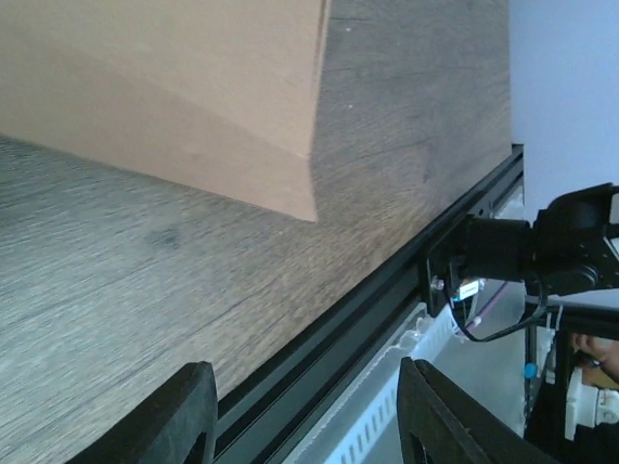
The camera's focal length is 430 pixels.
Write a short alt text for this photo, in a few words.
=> Cardboard box on a wooden tabletop
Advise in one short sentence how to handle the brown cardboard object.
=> Grip it gently by an edge so the cardboard doesn't crush or bend.
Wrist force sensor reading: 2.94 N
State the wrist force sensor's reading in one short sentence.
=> The wrist force sensor reads 2.94 N.
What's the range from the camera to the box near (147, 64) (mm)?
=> 168
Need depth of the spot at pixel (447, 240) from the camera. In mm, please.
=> 409
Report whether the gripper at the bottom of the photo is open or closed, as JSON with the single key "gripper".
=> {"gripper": "open"}
